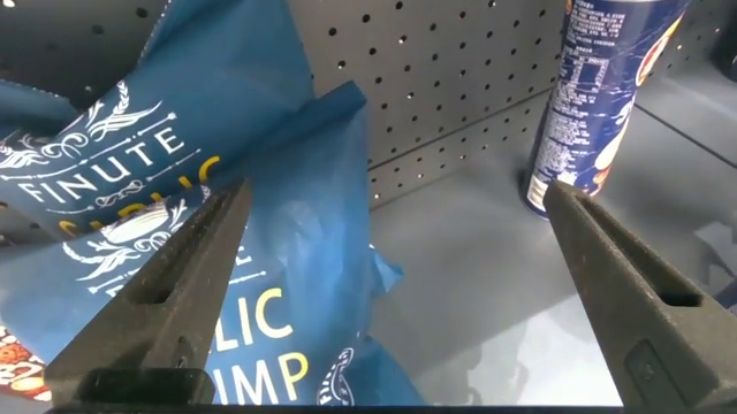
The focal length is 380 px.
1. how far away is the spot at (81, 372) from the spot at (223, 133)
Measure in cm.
Approximately 13.0 centimeters.
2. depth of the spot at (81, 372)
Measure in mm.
Estimated at 61 millimeters.
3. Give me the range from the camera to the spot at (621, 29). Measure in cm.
About 20.5 centimeters from the camera.
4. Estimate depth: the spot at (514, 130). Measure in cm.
It's 40.9 centimeters away.
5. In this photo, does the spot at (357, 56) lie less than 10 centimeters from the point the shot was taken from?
No.
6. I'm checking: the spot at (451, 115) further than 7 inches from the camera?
Yes.
